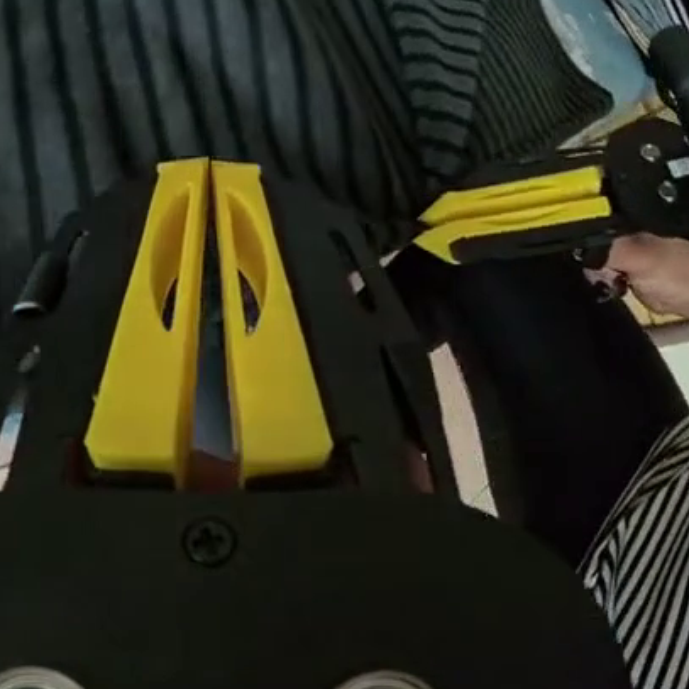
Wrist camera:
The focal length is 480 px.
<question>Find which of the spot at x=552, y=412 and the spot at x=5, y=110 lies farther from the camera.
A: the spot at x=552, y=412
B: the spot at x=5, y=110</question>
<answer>A</answer>
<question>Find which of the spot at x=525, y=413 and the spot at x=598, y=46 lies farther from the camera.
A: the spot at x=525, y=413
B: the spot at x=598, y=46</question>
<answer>B</answer>
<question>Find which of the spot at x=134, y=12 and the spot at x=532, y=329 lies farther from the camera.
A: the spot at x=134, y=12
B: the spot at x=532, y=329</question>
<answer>B</answer>
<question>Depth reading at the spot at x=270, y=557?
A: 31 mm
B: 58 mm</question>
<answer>B</answer>
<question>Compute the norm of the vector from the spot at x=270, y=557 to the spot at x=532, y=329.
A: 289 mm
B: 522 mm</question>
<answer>B</answer>
